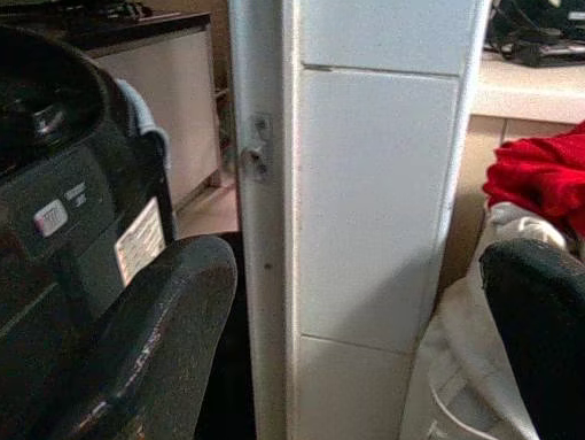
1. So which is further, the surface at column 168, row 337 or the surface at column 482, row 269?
the surface at column 482, row 269
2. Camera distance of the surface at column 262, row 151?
about 37.8 centimeters
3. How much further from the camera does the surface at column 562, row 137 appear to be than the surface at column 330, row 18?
about 5.7 centimeters
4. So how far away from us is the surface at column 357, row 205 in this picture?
about 39.8 centimeters
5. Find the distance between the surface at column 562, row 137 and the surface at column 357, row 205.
about 19.1 centimeters
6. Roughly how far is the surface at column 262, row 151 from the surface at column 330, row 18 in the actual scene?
about 11.5 centimeters
